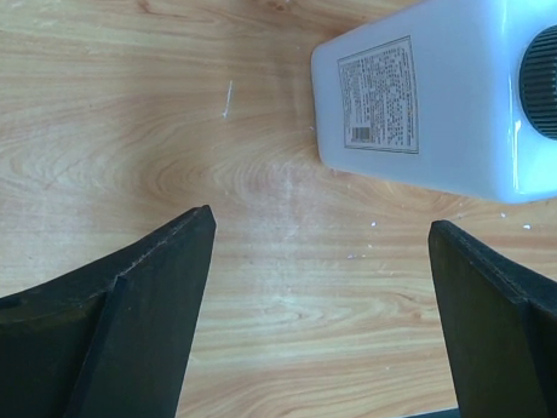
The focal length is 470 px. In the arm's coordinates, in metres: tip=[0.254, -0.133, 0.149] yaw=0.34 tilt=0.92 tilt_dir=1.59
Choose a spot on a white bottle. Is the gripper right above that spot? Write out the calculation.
White bottle: at (426, 102)
Where the gripper would land: (235, 193)
Gap right in the image ≈ 0.047 m
Gap up in the image ≈ 0.044 m
Image right, in the arm's axes = (cos(yaw), sin(yaw)) = (cos(0.34), sin(0.34)) = (0.943, 0.333)
Image up, in the arm's axes = (-sin(yaw), cos(yaw)) = (-0.333, 0.943)
Move = gap right × image right + gap up × image up = 0.047 × (0.943, 0.333) + 0.044 × (-0.333, 0.943) = (0.030, 0.057) m
New position = tip + move = (0.254, -0.133) + (0.030, 0.057) = (0.284, -0.076) m
Distance to move = √(0.030² + 0.057²) = 0.064 m
Lined up (within 0.02 m)? 0.064 ≥ 0.02, so no
